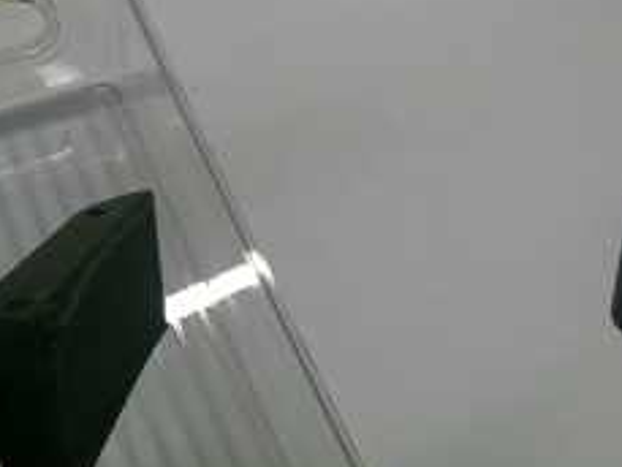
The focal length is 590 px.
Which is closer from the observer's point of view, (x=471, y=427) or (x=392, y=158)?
(x=471, y=427)

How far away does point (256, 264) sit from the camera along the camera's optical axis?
237 millimetres

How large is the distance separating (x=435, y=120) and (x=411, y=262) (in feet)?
0.242

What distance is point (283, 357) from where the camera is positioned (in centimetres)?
22.7

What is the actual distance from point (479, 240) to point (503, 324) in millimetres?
38

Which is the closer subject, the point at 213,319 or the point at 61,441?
the point at 61,441

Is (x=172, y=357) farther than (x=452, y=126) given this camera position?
No

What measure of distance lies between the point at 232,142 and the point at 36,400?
0.194 metres

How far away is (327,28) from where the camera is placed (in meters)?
0.285

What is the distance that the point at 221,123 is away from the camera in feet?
0.838

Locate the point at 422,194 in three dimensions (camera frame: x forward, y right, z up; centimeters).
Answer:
(26.4, 5.0, 1.8)

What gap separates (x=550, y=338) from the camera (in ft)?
0.827

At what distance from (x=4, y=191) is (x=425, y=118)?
183 mm

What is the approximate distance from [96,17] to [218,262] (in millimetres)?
122

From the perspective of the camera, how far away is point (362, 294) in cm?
24.1

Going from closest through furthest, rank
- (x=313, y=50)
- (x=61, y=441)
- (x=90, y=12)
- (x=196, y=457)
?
1. (x=61, y=441)
2. (x=196, y=457)
3. (x=90, y=12)
4. (x=313, y=50)

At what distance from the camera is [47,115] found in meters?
0.238

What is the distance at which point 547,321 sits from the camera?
0.254 metres

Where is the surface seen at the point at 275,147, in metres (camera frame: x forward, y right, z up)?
(0.257, -0.015, 0.037)

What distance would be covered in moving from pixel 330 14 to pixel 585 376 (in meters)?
0.204

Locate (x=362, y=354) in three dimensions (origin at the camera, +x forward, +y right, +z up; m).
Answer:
(0.232, 0.020, -0.047)

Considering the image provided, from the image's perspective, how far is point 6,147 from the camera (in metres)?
0.230

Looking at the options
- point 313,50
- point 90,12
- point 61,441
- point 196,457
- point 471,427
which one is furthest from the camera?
point 313,50
